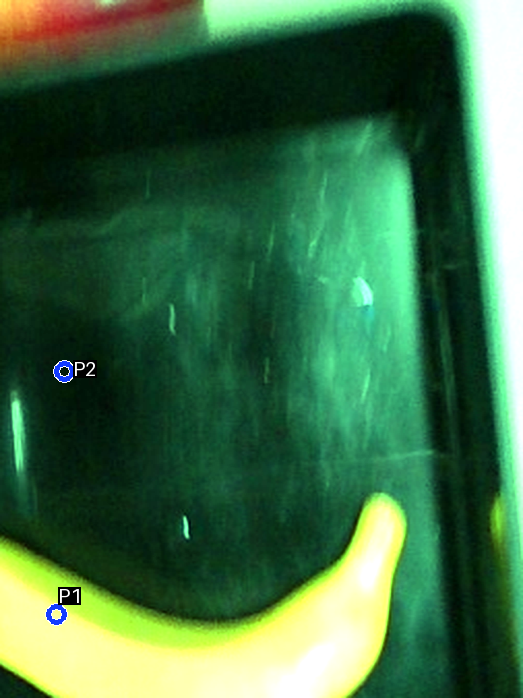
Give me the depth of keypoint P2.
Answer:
332 mm
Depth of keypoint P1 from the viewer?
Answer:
299 mm
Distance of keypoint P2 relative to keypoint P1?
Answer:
97 mm
